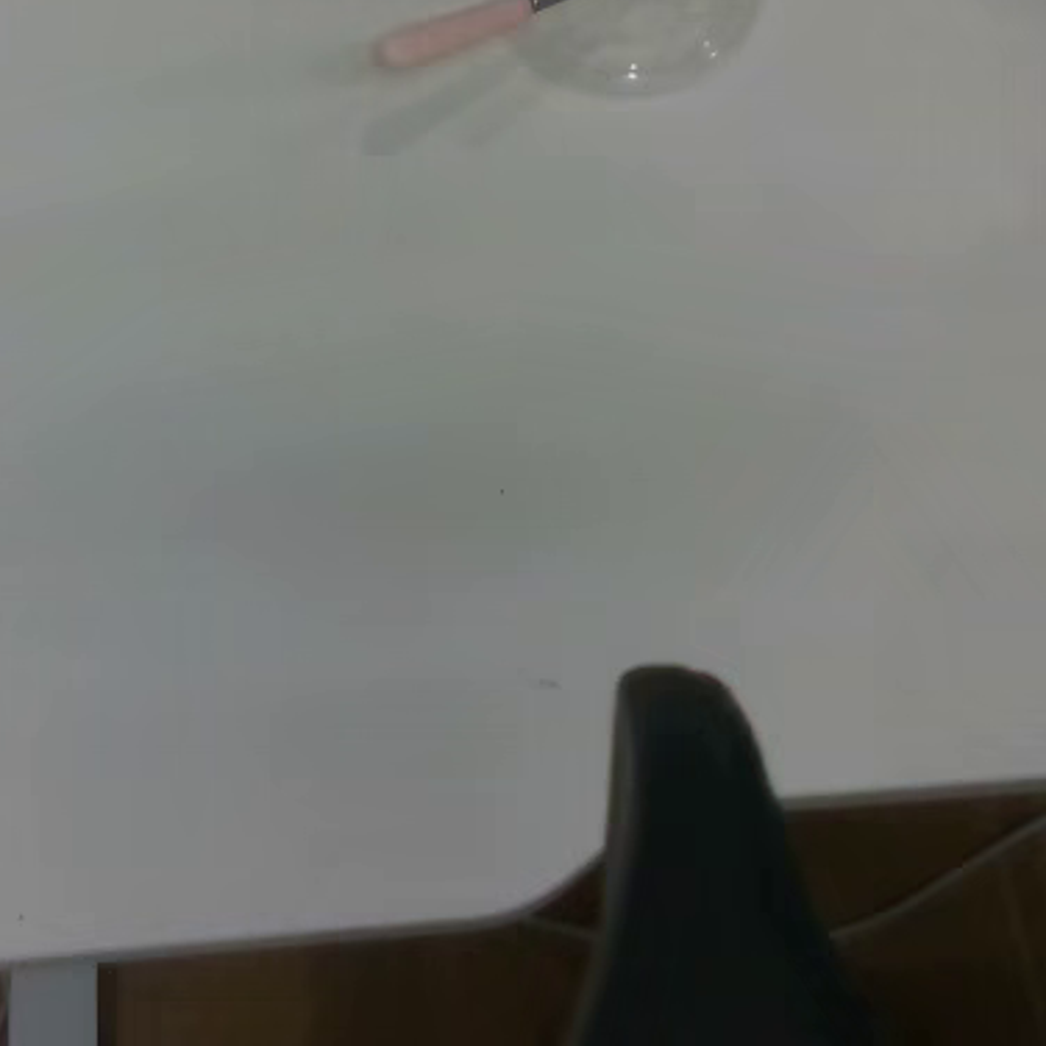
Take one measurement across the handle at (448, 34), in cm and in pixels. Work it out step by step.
True size: about 5.5 cm
Opposite edges: (376, 57), (531, 10)
Size in the image = sqrt((531 - 376)^2 + (57 - 10)^2) = 162 px
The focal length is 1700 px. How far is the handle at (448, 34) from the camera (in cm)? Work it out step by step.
Depth = focal length * true size / size in the image = 1700 * 5.5 / 162 = 57.7 cm
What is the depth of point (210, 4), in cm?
58.1
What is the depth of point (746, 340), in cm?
51.7
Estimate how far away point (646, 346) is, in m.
0.517
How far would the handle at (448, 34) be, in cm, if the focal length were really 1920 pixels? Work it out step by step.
Depth = focal length * true size / size in the image = 1920 * 5.5 / 162 = 65.2 cm
